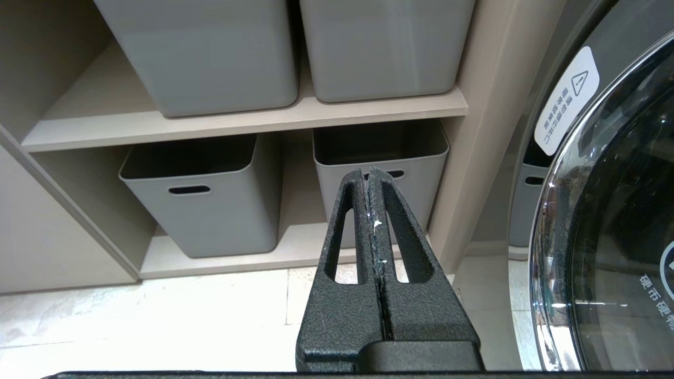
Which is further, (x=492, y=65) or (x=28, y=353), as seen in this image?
(x=28, y=353)

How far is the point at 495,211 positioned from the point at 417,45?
0.859 feet

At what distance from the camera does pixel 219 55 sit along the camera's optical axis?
1.564 ft

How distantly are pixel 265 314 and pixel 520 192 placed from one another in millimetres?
605

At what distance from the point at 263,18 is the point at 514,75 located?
0.336 meters

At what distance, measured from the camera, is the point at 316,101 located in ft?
1.866

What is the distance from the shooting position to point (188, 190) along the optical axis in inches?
25.90

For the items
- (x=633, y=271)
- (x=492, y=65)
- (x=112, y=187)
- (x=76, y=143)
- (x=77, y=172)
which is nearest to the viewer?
(x=633, y=271)

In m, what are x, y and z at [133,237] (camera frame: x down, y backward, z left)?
(0.118, -0.801, 0.480)

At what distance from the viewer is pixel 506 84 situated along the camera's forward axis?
45.5 centimetres

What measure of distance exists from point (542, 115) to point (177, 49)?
461mm

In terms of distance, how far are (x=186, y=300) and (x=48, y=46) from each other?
22.84 inches

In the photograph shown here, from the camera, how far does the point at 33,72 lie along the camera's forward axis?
1.863 feet

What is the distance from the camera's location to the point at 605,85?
26.4 cm

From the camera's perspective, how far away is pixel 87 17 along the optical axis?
71.6cm

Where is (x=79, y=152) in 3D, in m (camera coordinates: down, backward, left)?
(-0.066, -0.646, 0.491)

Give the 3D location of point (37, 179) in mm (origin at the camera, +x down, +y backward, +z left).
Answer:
(-13, -564, 498)

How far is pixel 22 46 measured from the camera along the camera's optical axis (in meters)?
0.553

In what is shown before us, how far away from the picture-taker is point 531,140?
14.60 inches

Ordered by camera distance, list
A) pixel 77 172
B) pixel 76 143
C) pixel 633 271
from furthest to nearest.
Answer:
pixel 77 172 → pixel 76 143 → pixel 633 271

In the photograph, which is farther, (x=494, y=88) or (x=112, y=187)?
(x=112, y=187)

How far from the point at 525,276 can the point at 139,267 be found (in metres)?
0.820

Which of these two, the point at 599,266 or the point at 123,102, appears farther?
the point at 123,102
